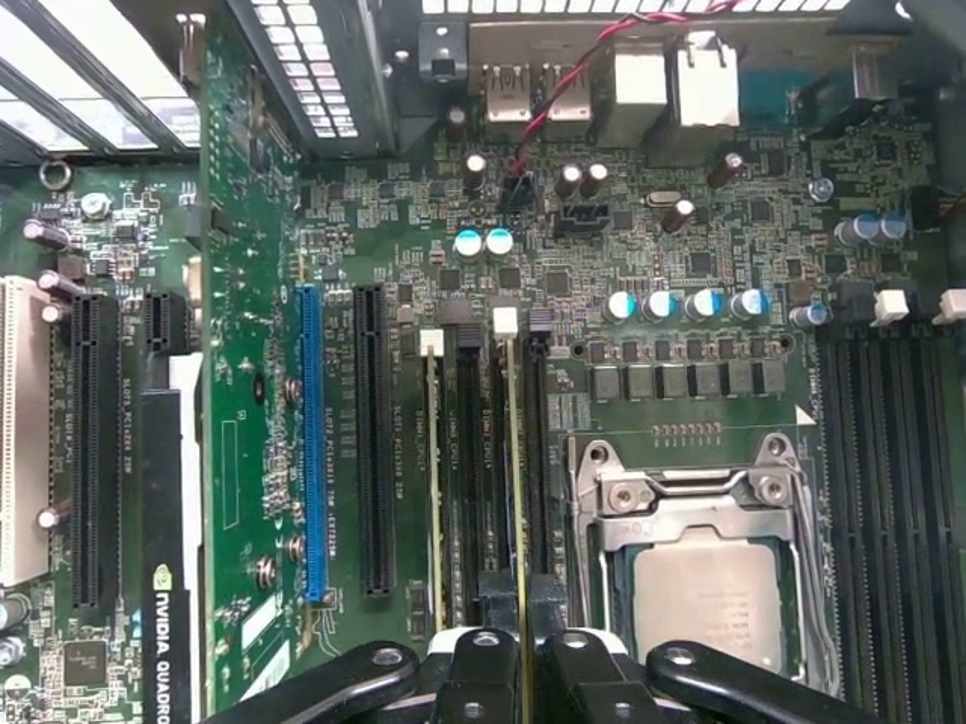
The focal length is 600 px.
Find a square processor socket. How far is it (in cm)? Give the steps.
Pixel: (705, 589)
Endpoints: (633, 600), (781, 600)
Size in the image = 781 - 633 = 148 px
Real size ≈ 4.5 cm
Depth = focal length · real size / size in the image = 600 · 4.5 / 148 = 18.2 cm
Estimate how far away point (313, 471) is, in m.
0.170
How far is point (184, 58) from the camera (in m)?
0.119
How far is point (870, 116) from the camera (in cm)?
19.5
